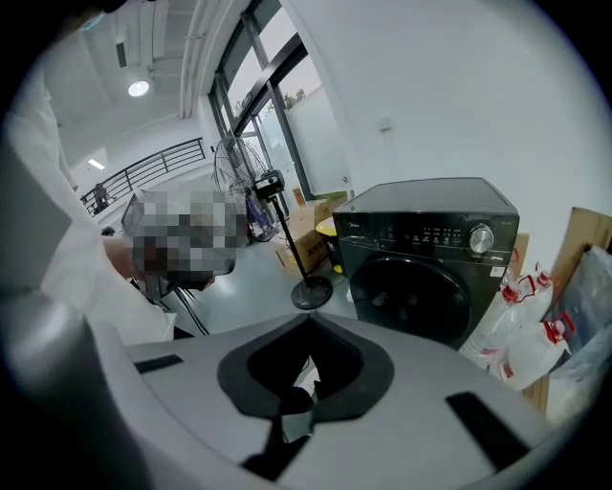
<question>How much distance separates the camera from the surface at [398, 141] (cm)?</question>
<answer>77.3 centimeters.</answer>
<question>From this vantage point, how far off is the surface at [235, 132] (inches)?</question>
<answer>97.8 inches.</answer>
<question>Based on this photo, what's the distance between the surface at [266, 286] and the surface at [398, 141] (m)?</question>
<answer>1.925 meters.</answer>
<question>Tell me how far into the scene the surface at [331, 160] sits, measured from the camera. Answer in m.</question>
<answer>1.568 meters.</answer>
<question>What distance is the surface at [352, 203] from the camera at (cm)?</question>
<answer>59.3 centimeters.</answer>
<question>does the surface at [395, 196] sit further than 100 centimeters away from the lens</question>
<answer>No.</answer>
